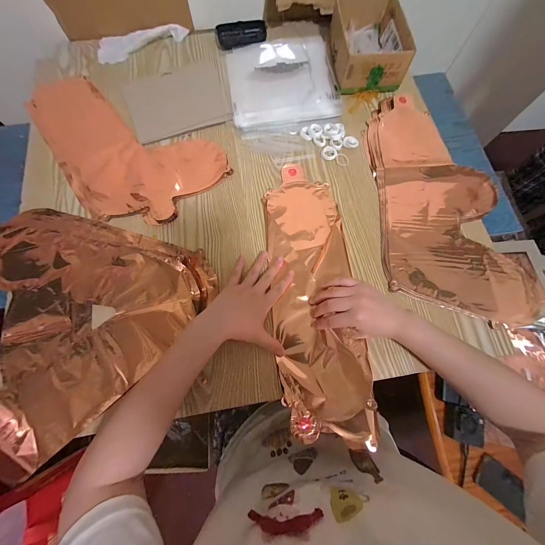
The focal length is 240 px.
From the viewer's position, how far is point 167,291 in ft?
1.251

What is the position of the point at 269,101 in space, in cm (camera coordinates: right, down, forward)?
(-0.7, -35.2, 49.3)

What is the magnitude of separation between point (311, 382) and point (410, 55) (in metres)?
0.590

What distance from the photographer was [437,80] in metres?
0.542

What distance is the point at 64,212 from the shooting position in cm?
43.3

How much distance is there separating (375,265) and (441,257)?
108mm

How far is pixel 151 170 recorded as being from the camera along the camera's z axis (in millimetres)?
452

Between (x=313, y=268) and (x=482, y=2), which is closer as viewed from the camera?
(x=313, y=268)

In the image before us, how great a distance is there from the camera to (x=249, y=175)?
0.451 m

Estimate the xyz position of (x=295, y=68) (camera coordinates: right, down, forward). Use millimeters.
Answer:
(49, -440, 518)

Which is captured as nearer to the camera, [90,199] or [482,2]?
[90,199]

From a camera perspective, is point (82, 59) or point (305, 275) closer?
point (305, 275)

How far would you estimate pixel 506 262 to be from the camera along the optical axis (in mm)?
389

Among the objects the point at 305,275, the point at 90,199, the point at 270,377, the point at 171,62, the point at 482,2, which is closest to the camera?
the point at 270,377

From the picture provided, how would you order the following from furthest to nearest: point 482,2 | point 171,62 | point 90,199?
point 482,2, point 171,62, point 90,199

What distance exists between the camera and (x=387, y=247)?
40.1 cm

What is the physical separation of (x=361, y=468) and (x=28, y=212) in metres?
0.673

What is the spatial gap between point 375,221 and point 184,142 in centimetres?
39.2

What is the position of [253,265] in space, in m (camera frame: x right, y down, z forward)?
(-0.032, -0.012, 0.396)

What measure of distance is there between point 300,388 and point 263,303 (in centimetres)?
13.0

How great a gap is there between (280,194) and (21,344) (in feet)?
1.526

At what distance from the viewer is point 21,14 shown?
27.32 inches

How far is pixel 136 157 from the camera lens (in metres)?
0.466
